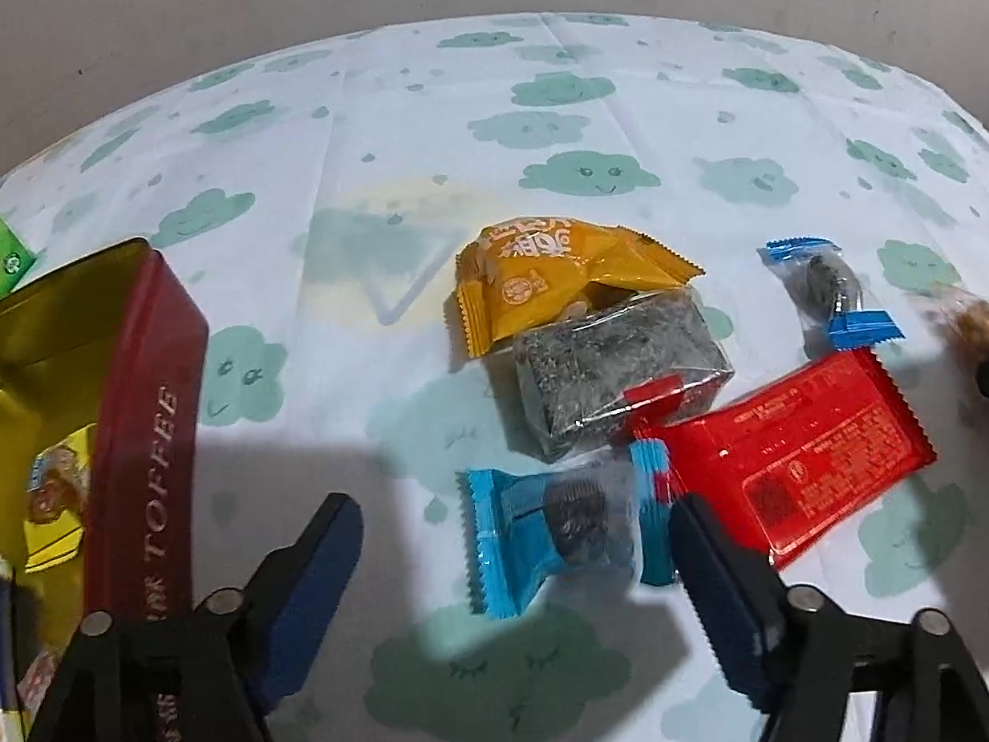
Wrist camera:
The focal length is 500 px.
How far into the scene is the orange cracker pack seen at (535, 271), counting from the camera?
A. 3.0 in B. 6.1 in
B
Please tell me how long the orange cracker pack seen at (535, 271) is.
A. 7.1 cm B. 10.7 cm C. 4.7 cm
A
